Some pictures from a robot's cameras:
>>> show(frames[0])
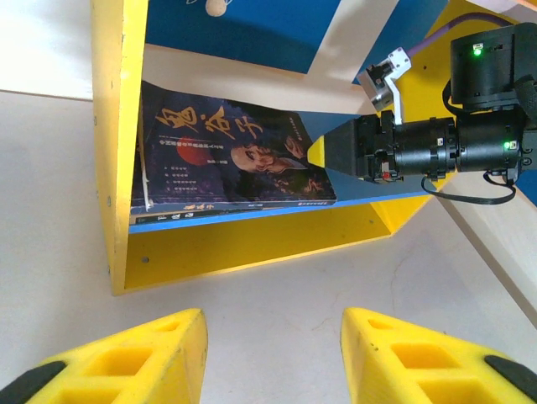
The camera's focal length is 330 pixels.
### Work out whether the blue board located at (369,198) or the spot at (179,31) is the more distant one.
the spot at (179,31)

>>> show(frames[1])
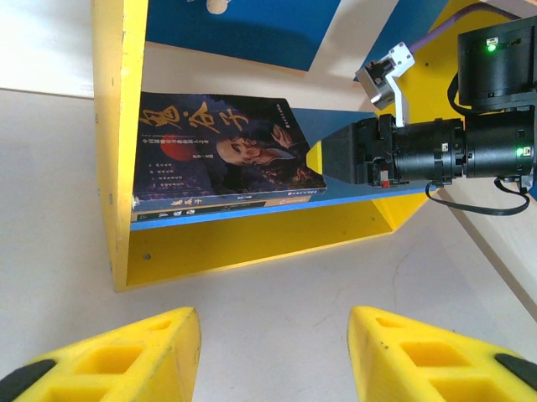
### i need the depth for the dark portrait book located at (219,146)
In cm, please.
35.9 centimetres

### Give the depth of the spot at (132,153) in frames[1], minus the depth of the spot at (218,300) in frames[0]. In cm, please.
-19.5 centimetres

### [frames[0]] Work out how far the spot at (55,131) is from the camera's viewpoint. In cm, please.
53.9 centimetres

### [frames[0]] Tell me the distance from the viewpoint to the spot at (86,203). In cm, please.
47.2 centimetres

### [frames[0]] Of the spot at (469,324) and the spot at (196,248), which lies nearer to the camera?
the spot at (196,248)

